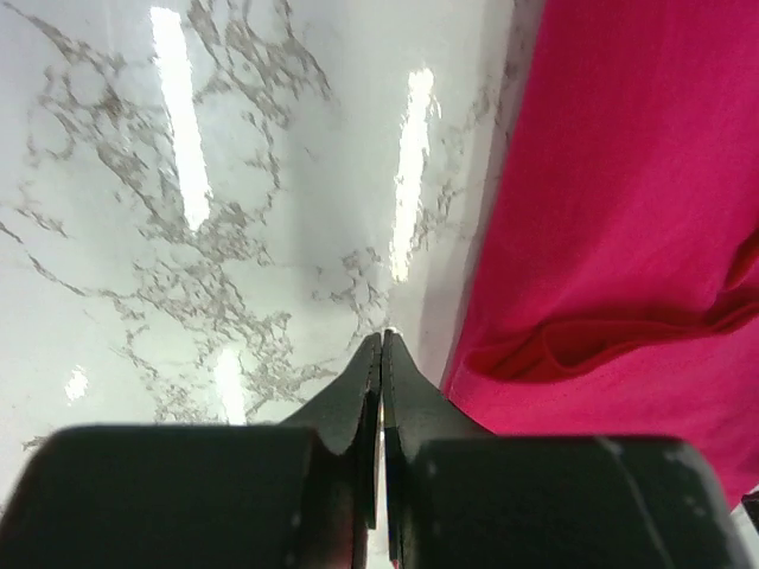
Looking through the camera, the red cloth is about 160 mm away.
